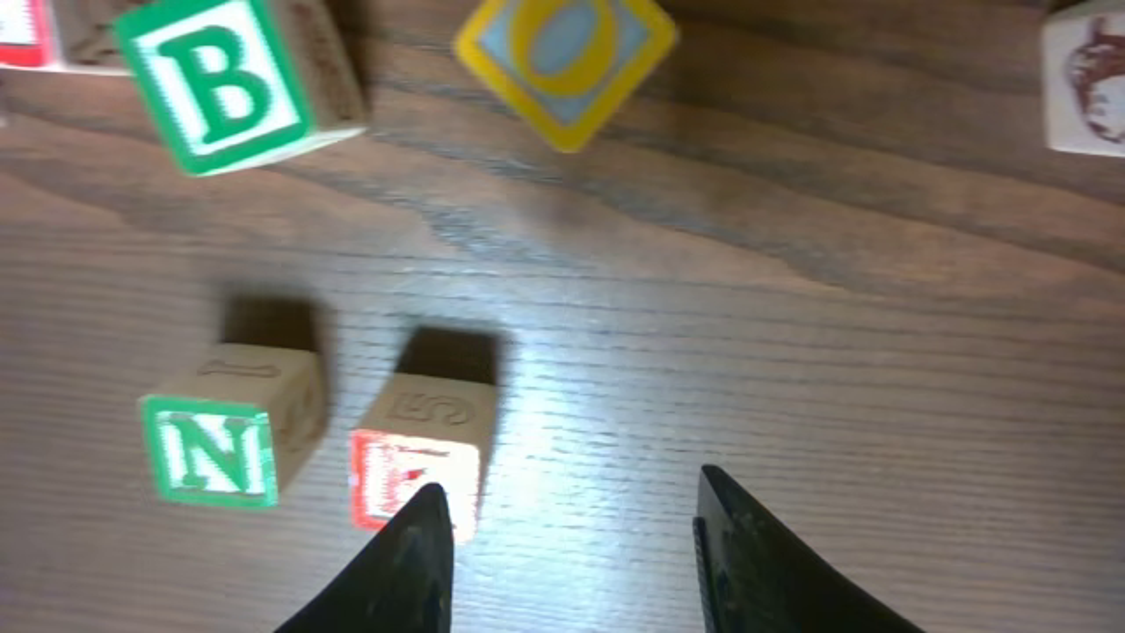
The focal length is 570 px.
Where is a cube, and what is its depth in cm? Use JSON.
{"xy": [239, 67], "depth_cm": 10.5}
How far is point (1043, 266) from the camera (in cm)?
14.3
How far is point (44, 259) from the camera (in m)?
0.152
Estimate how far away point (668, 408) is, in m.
0.161
